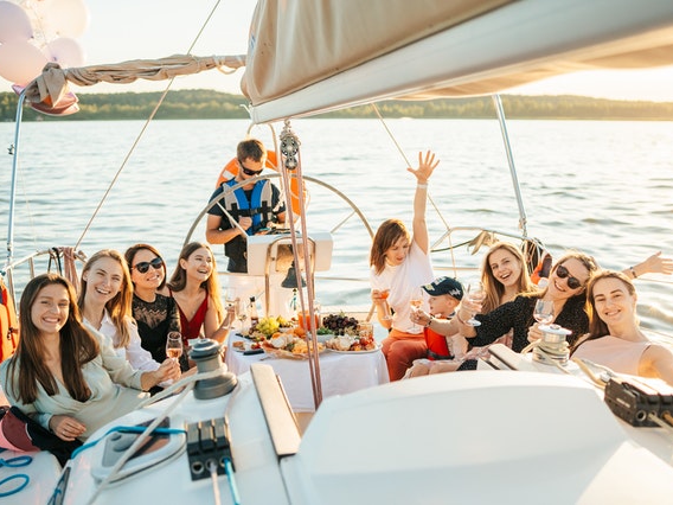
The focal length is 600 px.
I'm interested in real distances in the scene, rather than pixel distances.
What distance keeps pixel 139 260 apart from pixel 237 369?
0.67 m

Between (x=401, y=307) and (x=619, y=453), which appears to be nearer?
(x=619, y=453)

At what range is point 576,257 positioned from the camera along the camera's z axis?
238cm

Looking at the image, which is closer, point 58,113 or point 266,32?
point 266,32

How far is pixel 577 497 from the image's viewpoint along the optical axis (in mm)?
740

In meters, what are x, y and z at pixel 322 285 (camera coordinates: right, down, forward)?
(-0.15, 0.37, 6.73)

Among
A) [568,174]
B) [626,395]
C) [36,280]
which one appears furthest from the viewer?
[568,174]

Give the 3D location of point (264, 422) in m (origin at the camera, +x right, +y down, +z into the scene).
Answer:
(-0.11, 0.26, 0.92)

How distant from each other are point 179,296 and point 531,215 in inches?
413

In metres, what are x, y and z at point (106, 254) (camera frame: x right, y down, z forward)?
(-0.91, 0.01, 2.39)

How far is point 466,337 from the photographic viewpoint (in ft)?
8.23

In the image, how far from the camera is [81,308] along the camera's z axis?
95.1 inches

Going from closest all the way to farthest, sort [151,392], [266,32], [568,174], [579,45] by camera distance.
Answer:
1. [579,45]
2. [266,32]
3. [151,392]
4. [568,174]

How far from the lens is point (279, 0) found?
120cm

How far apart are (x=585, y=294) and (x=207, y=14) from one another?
7.62 ft

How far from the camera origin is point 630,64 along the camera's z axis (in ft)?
2.07

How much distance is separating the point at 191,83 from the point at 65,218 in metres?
8.74

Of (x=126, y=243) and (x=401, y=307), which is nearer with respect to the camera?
(x=401, y=307)

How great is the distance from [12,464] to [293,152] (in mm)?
1540

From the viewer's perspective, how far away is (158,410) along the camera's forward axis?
1.00 m

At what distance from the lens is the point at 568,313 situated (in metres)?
2.33

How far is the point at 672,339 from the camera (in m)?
3.29

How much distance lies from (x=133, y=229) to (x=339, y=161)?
9613 mm
